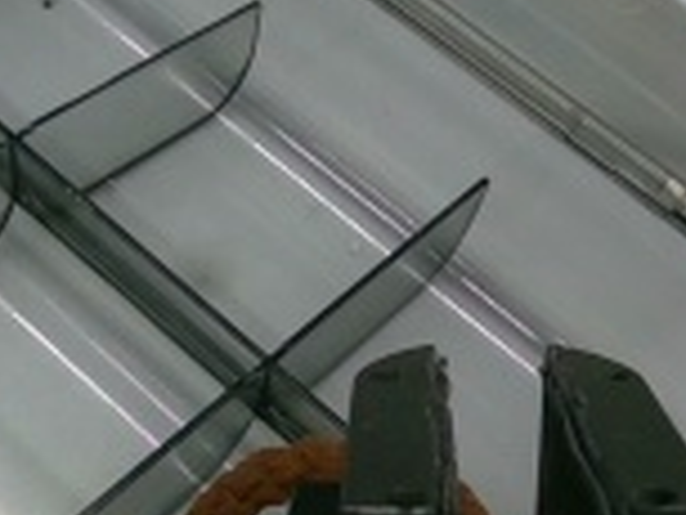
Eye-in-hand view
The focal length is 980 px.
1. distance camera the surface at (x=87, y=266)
The depth is 7.0 inches.
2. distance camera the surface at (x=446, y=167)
The depth is 7.9 inches.
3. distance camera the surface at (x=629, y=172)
The depth is 6.4 inches.
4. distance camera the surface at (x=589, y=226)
The depth is 8.1 inches.
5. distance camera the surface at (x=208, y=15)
The depth is 8.5 inches.
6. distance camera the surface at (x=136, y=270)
The depth is 6.6 inches.
